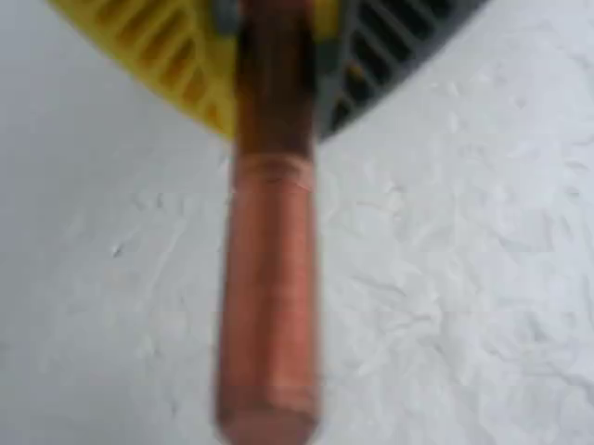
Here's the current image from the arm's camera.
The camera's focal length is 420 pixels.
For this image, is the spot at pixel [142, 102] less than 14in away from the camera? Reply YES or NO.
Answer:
YES
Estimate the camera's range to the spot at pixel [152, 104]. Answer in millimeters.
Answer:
Approx. 180mm
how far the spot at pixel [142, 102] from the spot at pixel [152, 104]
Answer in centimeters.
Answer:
Approx. 0.4cm
